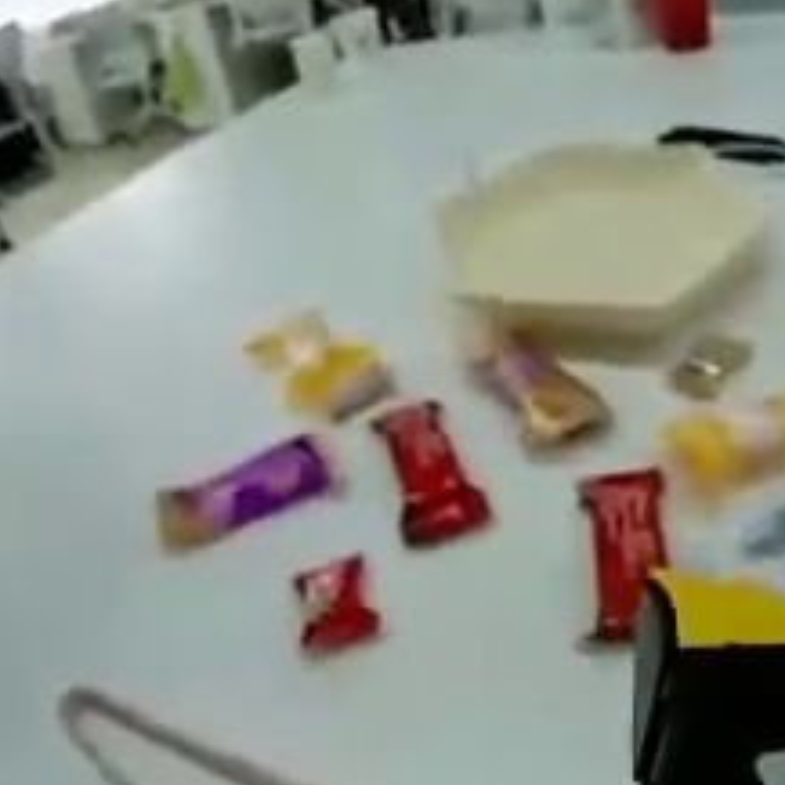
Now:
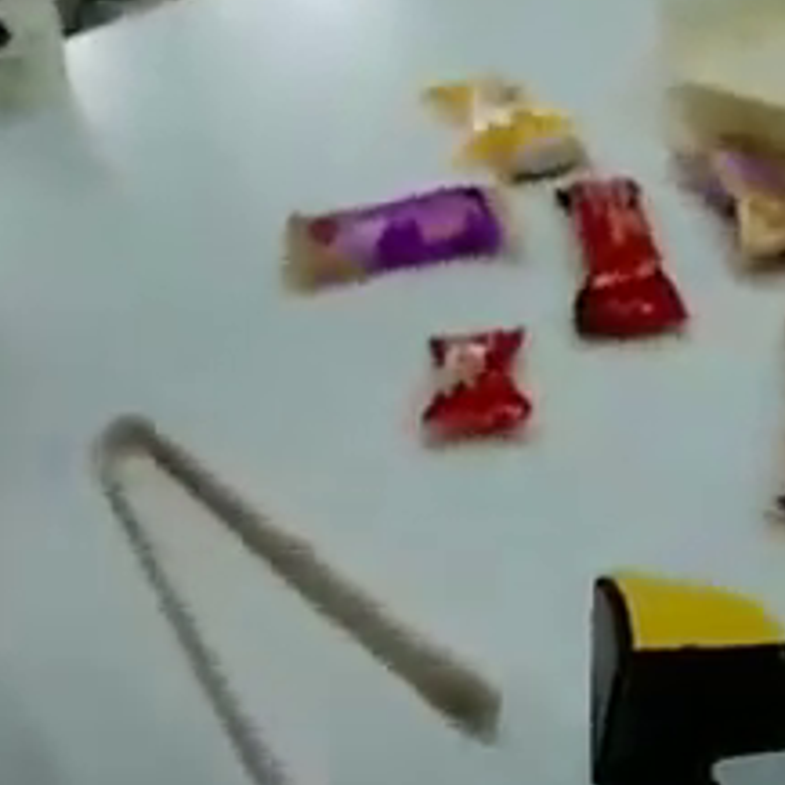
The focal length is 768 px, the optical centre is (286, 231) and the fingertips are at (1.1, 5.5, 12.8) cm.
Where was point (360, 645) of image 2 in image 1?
out of view
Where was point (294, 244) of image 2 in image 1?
[165, 514]
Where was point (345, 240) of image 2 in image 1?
[207, 507]
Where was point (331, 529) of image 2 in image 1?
[256, 741]
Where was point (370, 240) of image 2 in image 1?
[227, 502]
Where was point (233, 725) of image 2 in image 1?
out of view
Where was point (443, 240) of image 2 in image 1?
[285, 490]
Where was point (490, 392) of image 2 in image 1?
[346, 611]
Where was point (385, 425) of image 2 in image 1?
[272, 653]
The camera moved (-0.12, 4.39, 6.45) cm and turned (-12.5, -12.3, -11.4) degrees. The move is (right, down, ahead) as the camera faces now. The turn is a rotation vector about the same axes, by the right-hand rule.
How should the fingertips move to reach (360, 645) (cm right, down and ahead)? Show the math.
Match in image 1: out of view, so can't triangulate
Estimated depth ~ 16.0 cm
Right of the camera ~ 1.7 cm
Down from the camera ~ 9.7 cm
Offset = (right, down, depth) - fingertips = (1.7, 9.7, 16.0) - (1.1, 5.5, 12.8) = (0.6, 4.2, 3.2) cm
Between the fingers? no
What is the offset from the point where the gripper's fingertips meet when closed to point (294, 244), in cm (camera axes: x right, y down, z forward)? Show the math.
Match in image 1: (165, 514)
Lens distortion: too large to triangulate
Estimated depth ~ 30.1 cm
Right of the camera = (x - centre x) * depth / focal length = (294 - 286) * 30.1 / 768 = 0.3 cm
Down from the camera = (y - centre y) * depth / focal length = (244 - 231) * 30.1 / 768 = 0.5 cm
Offset = (right, down, depth) - fingertips = (0.3, 0.5, 30.1) - (1.1, 5.5, 12.8) = (-0.8, -5.0, 17.3) cm
Between the fingers? no
